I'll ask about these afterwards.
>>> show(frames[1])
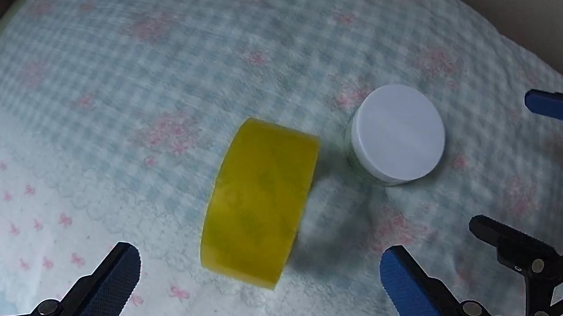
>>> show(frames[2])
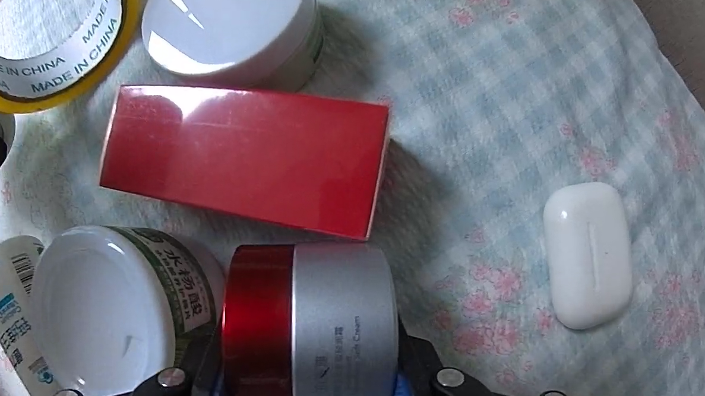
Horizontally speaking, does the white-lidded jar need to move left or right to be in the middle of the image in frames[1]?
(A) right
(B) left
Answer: (B)
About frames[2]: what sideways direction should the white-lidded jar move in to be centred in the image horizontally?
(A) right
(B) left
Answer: (A)
